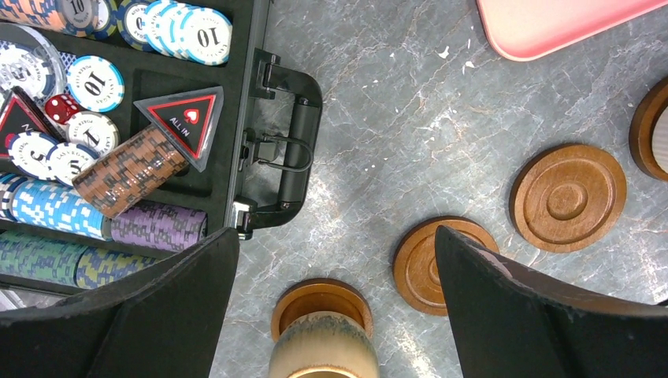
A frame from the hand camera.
Is the spot at [250, 350] located more distant from the camera compared to the spot at [115, 235]? Return a boolean.
true
How far back from the lens is the spot at [253, 263]? Answer in centimetres.
35.2 cm
Estimate the real-world distance between the spot at [295, 131] and the spot at [147, 98]. Answer in centimetres.
11.7 cm
Are the camera and the spot at [44, 231] less than 50 cm apart? Return a boolean.
true
Estimate the distance between the camera and the spot at [147, 98]. Answer in centimetres.
26.2 cm
From where this photo was taken, how far away is the spot at [350, 81]? Answer in centimetres.
30.6 cm
